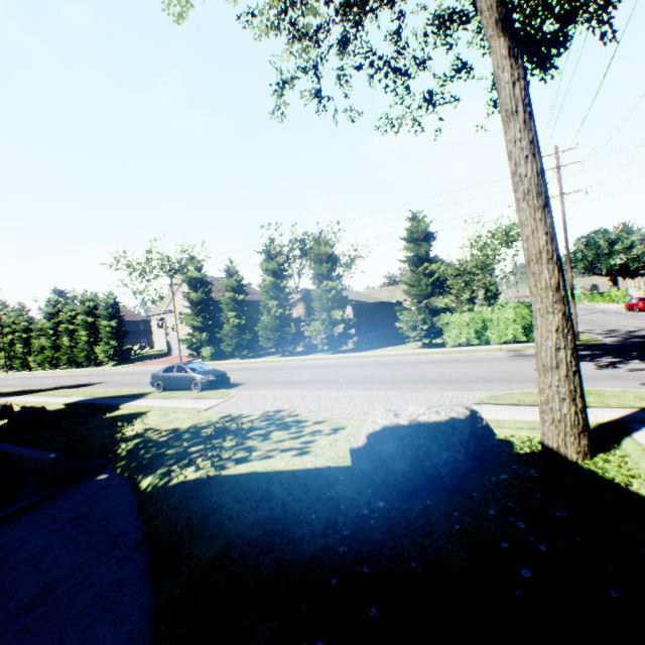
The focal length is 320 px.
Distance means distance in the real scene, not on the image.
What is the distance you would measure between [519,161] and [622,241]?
235ft

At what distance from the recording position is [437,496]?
5.53 m

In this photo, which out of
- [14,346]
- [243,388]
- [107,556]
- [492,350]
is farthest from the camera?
[14,346]

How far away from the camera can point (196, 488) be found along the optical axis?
7.09 meters

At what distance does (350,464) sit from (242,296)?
2867 centimetres

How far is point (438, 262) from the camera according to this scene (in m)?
24.3

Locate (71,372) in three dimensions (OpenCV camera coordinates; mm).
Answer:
(-33868, 6719, 43438)

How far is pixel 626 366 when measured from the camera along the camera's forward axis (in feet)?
41.6

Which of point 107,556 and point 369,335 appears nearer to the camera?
point 107,556

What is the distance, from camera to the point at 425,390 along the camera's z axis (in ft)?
41.2

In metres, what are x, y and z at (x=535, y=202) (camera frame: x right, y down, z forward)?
(4.10, -2.32, 6.21)

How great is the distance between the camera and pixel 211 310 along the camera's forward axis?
37062 mm

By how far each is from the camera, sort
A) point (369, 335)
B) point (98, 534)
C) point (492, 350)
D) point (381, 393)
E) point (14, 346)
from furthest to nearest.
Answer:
point (14, 346) > point (369, 335) > point (492, 350) > point (381, 393) > point (98, 534)

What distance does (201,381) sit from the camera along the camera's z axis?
17.3m

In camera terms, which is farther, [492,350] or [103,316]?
[103,316]

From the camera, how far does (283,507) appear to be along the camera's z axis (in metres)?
5.75

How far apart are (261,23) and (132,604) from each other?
19.7 meters

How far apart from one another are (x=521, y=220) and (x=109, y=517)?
35.8ft

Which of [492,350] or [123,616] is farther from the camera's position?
[492,350]

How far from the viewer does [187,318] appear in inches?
1422

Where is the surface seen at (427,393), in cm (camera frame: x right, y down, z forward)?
(394, 266, 1206)

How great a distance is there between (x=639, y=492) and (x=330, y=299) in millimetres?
24605

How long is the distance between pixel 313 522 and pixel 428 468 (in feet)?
7.07
